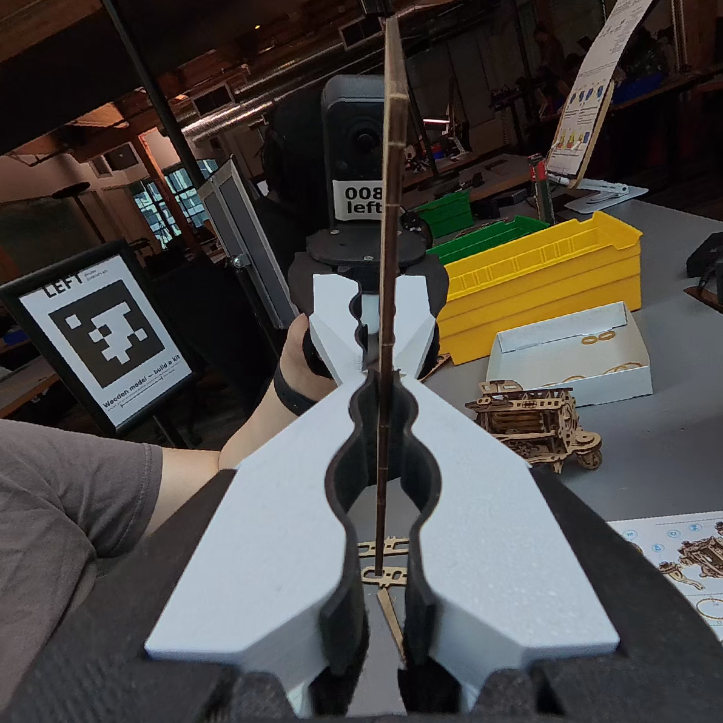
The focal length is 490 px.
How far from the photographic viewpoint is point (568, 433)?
40.9cm

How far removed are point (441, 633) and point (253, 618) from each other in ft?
0.088

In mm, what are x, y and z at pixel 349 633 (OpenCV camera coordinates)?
(-2, 44, 73)

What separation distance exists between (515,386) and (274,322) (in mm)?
691

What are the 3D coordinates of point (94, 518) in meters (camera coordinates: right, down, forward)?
(-0.249, 0.152, 0.462)

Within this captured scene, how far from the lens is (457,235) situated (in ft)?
5.635

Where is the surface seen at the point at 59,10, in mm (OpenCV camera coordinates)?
(-2572, -2959, 4789)

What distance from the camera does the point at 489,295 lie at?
2.199 ft

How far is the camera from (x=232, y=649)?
0.201 ft

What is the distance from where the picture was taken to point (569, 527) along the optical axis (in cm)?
7.7

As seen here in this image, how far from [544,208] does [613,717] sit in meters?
1.328

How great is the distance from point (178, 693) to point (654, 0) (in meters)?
1.433

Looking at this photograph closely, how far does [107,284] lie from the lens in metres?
0.958

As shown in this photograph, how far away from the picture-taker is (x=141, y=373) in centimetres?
98.6

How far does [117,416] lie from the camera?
94.2cm

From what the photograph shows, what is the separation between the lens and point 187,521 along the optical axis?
0.083 metres
